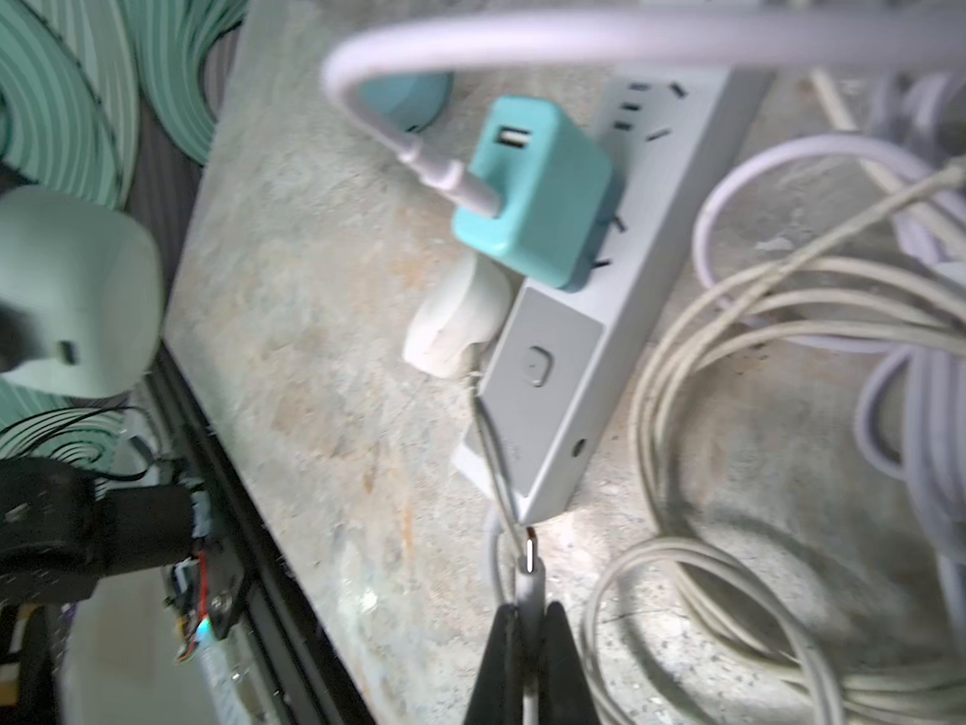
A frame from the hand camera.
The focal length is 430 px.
**Would you say the plug at (539, 161) is wider than 3 cm?
A) Yes
B) No**
A) Yes

